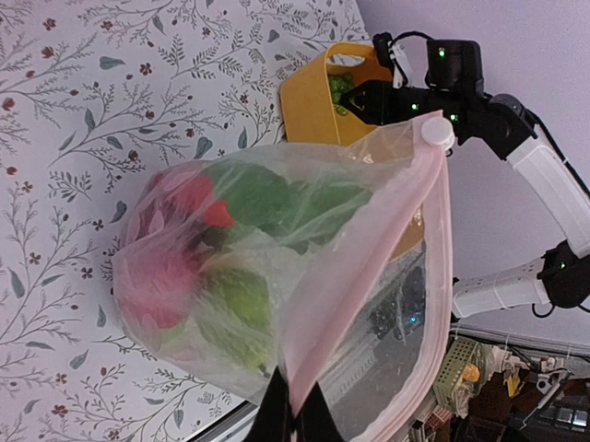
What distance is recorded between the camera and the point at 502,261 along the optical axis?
64.3 centimetres

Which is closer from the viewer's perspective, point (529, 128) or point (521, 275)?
point (529, 128)

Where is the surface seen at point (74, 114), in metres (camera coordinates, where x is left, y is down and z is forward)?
(0.240, -0.113, 0.277)

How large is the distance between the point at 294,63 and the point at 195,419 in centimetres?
55.8

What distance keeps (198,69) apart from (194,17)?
0.084 meters

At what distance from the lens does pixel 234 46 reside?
1.317ft

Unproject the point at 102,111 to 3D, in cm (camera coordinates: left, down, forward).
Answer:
(21.4, -11.9, 29.8)

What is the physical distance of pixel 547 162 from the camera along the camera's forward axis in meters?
0.286

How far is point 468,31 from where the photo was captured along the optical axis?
489mm

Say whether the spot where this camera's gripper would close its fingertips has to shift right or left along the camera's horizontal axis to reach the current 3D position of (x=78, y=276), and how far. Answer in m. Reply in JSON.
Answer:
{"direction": "left", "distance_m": 0.232}

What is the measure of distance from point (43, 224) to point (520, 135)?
53.9 cm

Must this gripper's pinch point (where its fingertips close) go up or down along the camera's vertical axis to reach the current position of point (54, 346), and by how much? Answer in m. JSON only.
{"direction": "down", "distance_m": 0.092}

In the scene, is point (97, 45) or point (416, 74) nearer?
point (97, 45)

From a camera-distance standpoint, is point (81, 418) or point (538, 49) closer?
point (81, 418)

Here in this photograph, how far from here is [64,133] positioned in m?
0.272

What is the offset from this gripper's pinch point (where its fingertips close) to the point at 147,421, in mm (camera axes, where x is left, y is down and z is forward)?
(187, 213, 225)

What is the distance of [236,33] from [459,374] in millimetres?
995

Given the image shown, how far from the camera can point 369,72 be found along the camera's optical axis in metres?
0.471

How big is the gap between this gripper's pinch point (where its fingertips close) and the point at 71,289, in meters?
0.304

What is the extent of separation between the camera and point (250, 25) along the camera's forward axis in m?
0.416

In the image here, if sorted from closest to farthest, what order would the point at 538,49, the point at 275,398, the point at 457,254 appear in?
the point at 275,398
the point at 538,49
the point at 457,254

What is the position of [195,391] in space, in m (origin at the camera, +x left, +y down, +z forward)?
(0.129, 0.234, 0.363)

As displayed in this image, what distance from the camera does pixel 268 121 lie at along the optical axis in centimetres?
43.9

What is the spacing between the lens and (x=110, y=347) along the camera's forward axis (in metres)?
0.300

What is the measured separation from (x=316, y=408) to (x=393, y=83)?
0.435 m

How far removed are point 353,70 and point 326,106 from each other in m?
0.181

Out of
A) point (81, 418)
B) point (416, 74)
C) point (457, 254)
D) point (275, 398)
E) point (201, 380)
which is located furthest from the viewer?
point (457, 254)
